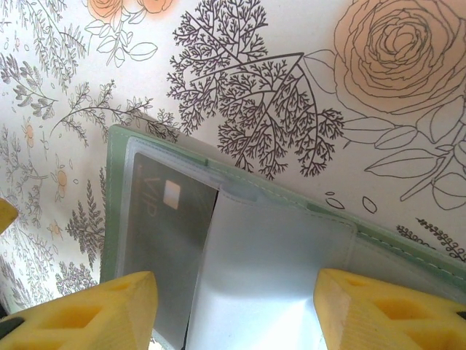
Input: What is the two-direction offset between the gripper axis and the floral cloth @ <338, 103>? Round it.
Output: 3 cm right; 5 cm up
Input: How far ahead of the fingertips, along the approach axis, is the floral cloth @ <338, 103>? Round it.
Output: 2 cm
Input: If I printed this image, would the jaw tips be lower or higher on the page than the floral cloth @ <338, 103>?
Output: lower
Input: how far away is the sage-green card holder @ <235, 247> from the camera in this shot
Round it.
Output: 9 cm
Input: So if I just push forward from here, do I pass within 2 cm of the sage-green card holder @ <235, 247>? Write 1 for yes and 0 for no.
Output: 1
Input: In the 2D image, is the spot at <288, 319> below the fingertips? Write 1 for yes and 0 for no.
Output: 1
